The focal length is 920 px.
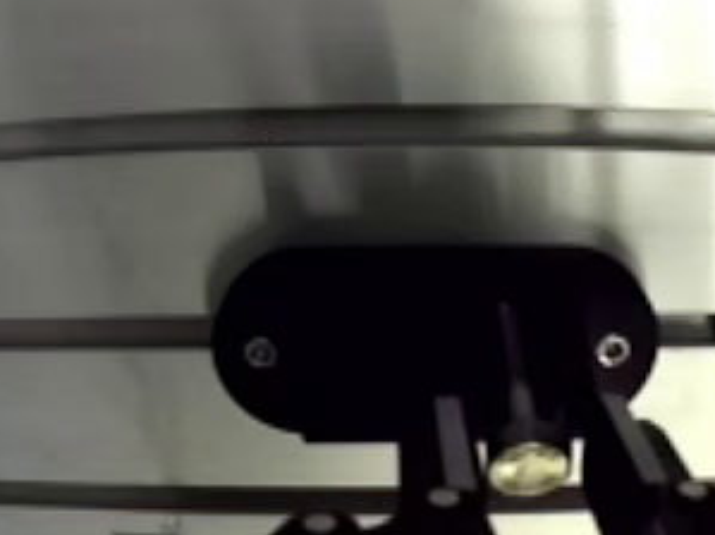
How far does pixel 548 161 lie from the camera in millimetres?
202

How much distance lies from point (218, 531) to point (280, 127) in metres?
0.11

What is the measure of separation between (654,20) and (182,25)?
102 mm

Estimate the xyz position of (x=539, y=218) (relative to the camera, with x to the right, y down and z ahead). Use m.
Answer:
(0.041, -0.011, 0.207)

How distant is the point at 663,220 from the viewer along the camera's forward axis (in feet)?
0.68

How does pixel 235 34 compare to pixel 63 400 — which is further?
pixel 63 400

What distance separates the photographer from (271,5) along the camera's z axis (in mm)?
190

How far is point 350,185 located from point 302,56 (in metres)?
0.03

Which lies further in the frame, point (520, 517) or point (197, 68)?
point (520, 517)

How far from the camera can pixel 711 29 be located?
0.617ft

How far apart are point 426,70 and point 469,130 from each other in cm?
1.9

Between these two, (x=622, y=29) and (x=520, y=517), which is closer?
(x=622, y=29)

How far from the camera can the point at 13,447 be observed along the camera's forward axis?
234 millimetres

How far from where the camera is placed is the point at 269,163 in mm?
203

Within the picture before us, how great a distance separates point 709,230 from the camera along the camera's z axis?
0.21 m

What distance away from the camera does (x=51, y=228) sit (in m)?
0.21

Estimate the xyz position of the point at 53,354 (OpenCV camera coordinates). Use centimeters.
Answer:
(-7.7, 2.1, 22.3)
